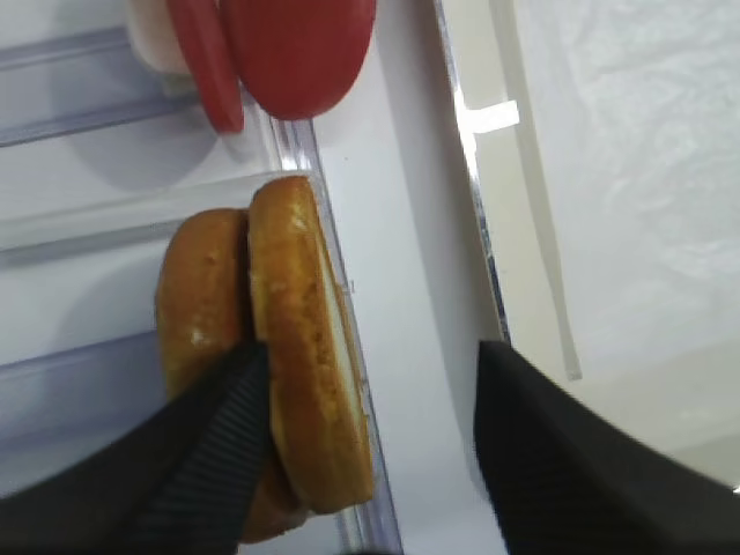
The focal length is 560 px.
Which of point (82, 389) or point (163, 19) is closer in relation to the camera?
point (163, 19)

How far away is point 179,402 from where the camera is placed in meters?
0.090

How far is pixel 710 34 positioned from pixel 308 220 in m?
0.203

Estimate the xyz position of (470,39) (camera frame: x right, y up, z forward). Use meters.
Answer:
(0.040, 0.086, 0.232)

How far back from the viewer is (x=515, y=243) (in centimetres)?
23.7

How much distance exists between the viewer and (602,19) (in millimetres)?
236

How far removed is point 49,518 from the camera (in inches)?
2.28

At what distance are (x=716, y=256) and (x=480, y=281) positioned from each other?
0.334ft

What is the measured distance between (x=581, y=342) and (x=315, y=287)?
14.9cm

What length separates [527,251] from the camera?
23.7 cm

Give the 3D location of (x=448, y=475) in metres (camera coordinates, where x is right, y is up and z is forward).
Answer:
(0.032, -0.095, 0.240)

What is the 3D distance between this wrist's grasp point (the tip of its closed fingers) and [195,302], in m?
0.046

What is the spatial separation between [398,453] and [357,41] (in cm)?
16.3

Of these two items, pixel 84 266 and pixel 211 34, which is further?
pixel 84 266

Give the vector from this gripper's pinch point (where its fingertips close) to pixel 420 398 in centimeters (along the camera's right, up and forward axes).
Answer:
(2.0, -3.4, 11.7)

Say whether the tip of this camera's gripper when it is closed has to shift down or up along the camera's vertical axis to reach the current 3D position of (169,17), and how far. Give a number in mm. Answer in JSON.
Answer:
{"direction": "up", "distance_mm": 95}

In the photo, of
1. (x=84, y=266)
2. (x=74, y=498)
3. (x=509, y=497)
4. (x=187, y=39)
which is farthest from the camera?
(x=84, y=266)

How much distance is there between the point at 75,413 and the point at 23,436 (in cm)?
2.2

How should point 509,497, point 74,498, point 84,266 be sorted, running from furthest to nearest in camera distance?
point 84,266, point 509,497, point 74,498

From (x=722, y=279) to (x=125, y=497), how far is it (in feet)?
0.834

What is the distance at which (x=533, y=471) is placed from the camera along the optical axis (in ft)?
0.280

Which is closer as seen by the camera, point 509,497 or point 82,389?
point 509,497

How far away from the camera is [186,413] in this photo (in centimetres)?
8.6

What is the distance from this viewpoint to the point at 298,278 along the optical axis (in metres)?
0.135

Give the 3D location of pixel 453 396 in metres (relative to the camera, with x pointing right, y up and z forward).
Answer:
(0.035, -0.061, 0.239)

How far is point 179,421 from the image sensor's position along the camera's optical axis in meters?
0.084

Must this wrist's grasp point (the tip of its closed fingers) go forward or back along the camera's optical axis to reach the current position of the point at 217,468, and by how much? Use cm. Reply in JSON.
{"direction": "back", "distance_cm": 3.4}
